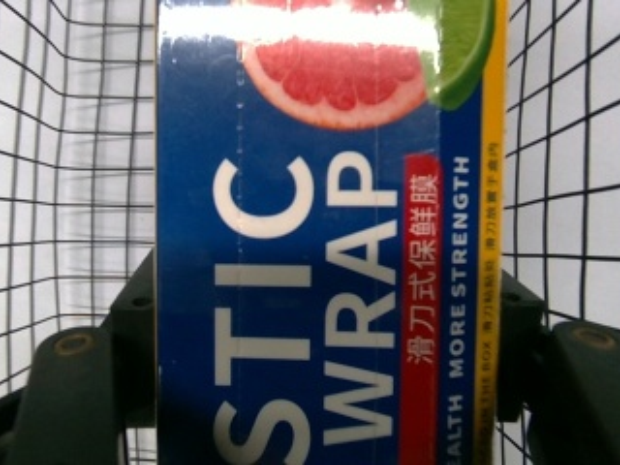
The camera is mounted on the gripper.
spatial distance the spot at (200,438) to the spot at (535,281) (centimetres) = 12
pixel of the box = (318,241)
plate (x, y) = no plate visible
